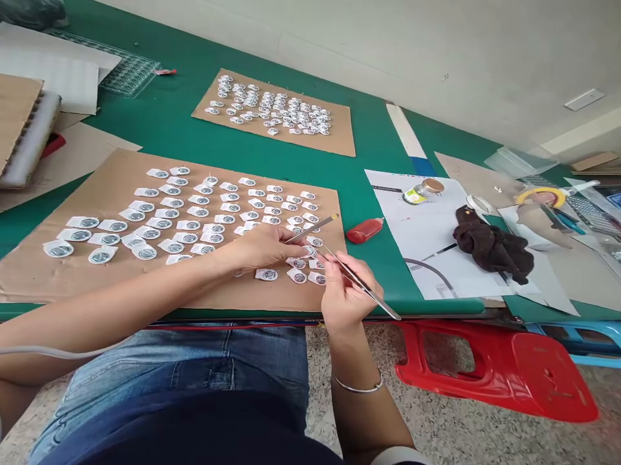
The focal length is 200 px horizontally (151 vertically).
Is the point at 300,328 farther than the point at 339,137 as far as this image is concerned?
No

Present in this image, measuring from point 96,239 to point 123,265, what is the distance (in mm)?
56

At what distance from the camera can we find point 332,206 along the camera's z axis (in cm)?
41.8

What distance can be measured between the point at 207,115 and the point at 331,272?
527 millimetres

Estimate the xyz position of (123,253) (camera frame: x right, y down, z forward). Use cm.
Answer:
(-23.2, 3.4, 22.6)

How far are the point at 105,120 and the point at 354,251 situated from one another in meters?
0.570

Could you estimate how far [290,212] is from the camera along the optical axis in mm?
365

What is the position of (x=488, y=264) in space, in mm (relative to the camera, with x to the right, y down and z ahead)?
(374, 91, 475)

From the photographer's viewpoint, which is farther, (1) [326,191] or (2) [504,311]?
(2) [504,311]

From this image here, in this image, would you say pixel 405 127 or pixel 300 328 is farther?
pixel 405 127

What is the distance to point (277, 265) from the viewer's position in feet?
0.963

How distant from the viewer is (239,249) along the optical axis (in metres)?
0.201

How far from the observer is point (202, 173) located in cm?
33.9

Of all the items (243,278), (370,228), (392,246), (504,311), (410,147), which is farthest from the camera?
(410,147)

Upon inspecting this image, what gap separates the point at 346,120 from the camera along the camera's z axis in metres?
0.635

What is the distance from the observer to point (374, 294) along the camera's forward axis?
8.63 inches

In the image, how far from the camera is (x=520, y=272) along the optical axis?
468 millimetres

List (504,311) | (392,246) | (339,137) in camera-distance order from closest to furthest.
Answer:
1. (392,246)
2. (504,311)
3. (339,137)

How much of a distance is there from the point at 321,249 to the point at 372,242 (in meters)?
0.122

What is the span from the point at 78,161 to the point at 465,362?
6.662 feet

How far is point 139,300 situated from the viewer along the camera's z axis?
164 mm

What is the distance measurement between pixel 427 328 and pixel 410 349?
0.551 ft

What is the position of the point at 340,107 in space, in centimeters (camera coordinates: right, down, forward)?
(9.6, -54.0, 66.3)
